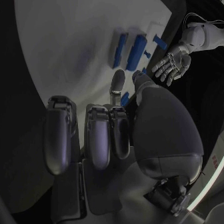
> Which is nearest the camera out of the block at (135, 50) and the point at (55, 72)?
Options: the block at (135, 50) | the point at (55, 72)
the point at (55, 72)
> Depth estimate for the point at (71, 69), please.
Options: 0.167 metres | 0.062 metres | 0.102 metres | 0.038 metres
0.102 metres
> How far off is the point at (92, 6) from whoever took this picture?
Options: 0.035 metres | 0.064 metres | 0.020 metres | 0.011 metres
0.064 metres
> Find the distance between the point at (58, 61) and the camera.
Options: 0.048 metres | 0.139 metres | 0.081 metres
0.081 metres
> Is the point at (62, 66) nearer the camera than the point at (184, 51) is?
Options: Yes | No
Yes
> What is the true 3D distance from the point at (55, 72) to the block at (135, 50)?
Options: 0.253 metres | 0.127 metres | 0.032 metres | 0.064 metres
0.127 metres
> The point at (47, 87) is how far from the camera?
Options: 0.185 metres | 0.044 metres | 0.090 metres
0.090 metres
